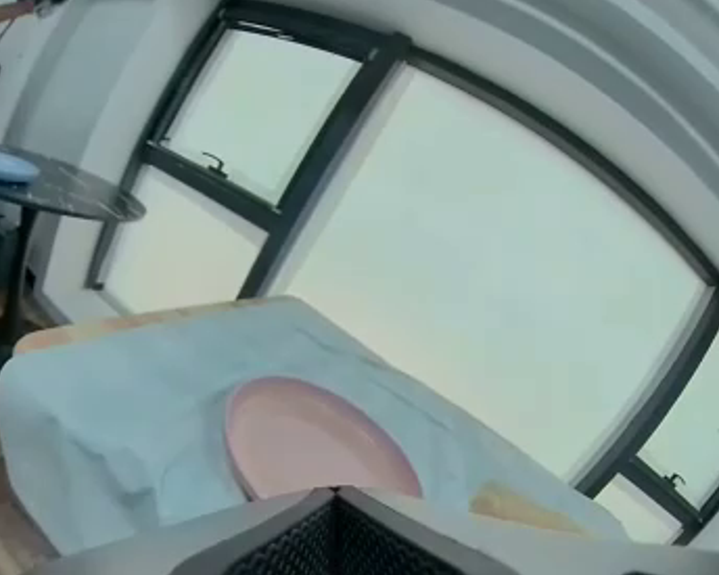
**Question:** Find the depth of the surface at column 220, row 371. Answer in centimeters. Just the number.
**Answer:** 37.4

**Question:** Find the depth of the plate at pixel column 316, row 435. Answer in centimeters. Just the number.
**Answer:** 35.9

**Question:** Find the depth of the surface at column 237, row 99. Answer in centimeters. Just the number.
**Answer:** 130.1

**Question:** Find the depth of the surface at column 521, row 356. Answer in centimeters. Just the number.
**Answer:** 111.2

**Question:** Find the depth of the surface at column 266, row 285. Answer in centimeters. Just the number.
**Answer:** 122.7

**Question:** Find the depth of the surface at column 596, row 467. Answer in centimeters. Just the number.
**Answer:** 100.0

